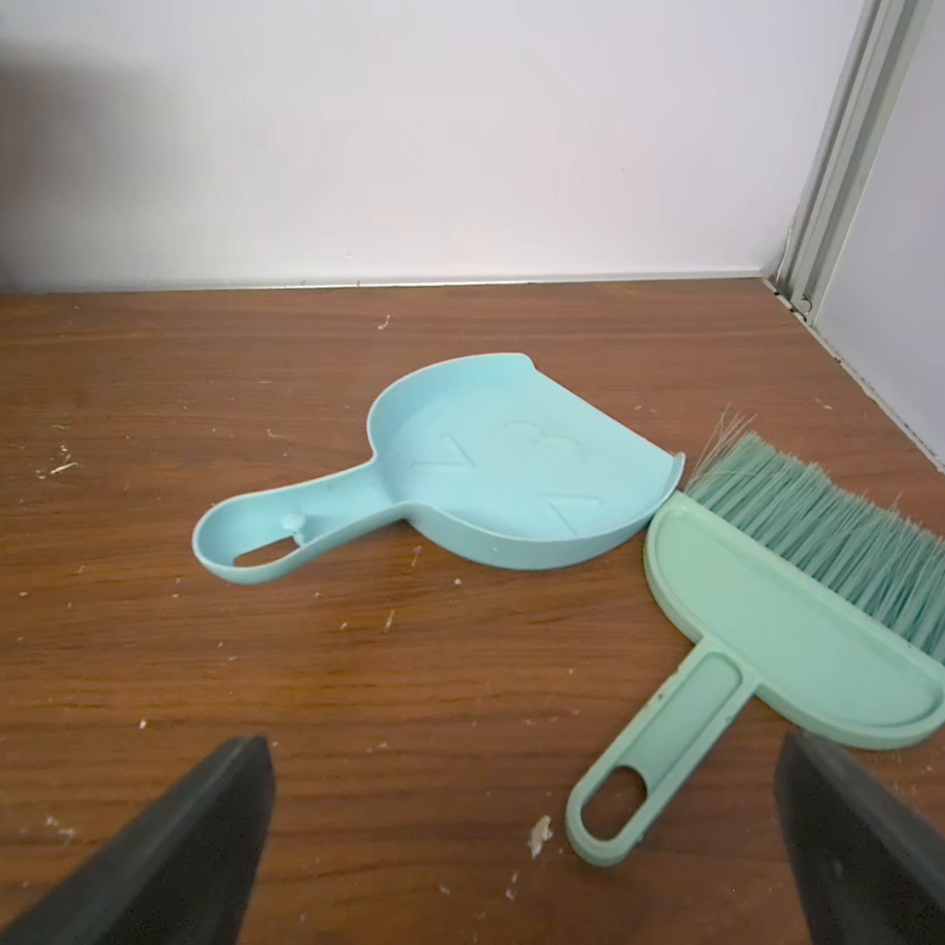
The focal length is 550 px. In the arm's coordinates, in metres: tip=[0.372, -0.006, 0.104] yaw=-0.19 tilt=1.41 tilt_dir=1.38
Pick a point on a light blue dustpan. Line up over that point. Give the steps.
Light blue dustpan: pixel (499, 481)
Spot straight below the gripper: below the image
Offset right in the image ≈ -0.004 m
Offset up in the image ≈ 0.160 m
Image right, in the arm's axes = (cos(yaw), sin(yaw)) = (cos(-0.19), sin(-0.19)) = (0.982, -0.189)
Image up, in the arm's axes = (-sin(yaw), cos(yaw)) = (0.189, 0.982)
Move = offset right × image right + offset up × image up = -0.004 × (0.982, -0.189) + 0.160 × (0.189, 0.982) = (0.026, 0.158) m
Goal = tip + move = (0.372, -0.006) + (0.026, 0.158) = (0.398, 0.152) m
Length of the move = √(0.026² + 0.158²) = 0.160 m
Lined up before the move (within 0.02 m)? 0.160 ≥ 0.02, so no
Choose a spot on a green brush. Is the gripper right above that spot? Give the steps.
Green brush: pixel (795, 636)
Spot straight below the gripper: below the image
Offset right in the image ≈ 0.106 m
Offset up in the image ≈ 0.084 m
Image right, in the arm's axes = (cos(yaw), sin(yaw)) = (cos(-0.19), sin(-0.19)) = (0.982, -0.189)
Image up, in the arm's axes = (-sin(yaw), cos(yaw)) = (0.189, 0.982)
Move = offset right × image right + offset up × image up = 0.106 × (0.982, -0.189) + 0.084 × (0.189, 0.982) = (0.120, 0.062) m
Goal = tip + move = (0.372, -0.006) + (0.120, 0.062) = (0.492, 0.056) m
Length of the move = √(0.120² + 0.062²) = 0.135 m
Lined up (within 0.02 m)? 0.135 ≥ 0.02, so no
